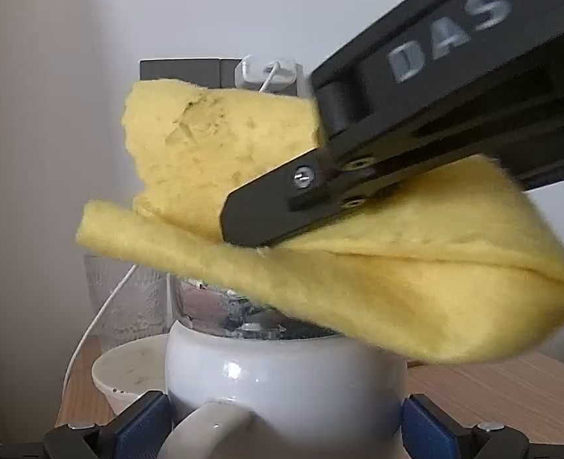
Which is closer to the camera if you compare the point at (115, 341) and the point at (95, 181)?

The point at (115, 341)

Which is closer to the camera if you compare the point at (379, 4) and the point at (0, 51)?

The point at (0, 51)

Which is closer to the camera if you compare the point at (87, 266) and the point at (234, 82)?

The point at (87, 266)

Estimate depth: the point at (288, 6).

Around 53.8 cm

